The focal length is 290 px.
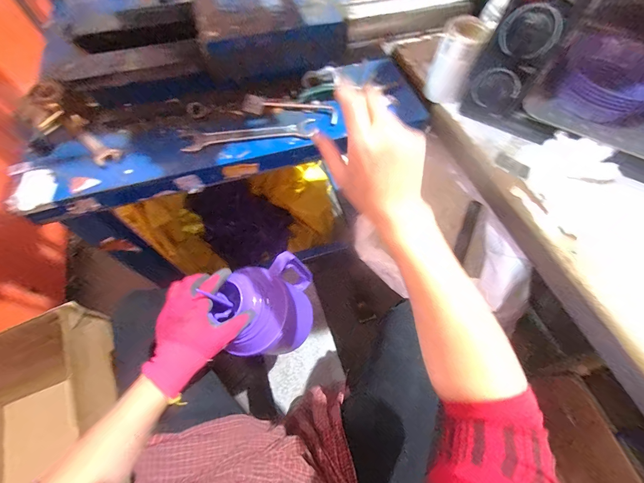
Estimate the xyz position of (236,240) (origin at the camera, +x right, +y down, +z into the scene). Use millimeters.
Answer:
(-314, -4, 1053)

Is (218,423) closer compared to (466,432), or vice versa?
(466,432)

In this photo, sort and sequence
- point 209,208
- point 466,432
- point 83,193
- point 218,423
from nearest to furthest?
1. point 466,432
2. point 83,193
3. point 218,423
4. point 209,208

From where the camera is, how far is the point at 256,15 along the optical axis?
400mm

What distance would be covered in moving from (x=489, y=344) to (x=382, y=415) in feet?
0.920

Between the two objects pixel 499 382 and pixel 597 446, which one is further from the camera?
pixel 597 446

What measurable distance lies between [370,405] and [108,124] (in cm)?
63.6

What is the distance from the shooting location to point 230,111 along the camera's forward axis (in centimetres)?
49.0

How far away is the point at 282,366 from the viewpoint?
74.5 cm

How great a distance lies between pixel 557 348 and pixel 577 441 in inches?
9.00

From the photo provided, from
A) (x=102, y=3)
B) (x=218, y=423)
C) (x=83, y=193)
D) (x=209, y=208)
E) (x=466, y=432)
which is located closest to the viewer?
(x=466, y=432)

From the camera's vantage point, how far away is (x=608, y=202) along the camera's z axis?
0.430m

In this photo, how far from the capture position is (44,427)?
776 mm

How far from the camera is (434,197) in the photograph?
742 millimetres

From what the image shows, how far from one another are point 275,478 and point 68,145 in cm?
58.9

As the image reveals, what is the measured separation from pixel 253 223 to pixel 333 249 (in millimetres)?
334

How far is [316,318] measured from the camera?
786mm

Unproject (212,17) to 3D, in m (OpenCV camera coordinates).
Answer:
(-0.154, -0.314, 0.404)

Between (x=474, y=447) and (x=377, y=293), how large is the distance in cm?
78.2

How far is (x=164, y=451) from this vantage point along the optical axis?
0.439 m

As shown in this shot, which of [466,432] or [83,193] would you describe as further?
[83,193]

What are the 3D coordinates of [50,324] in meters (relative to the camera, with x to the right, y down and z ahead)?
(-0.561, 0.172, 0.596)

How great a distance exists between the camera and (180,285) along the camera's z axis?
0.410m
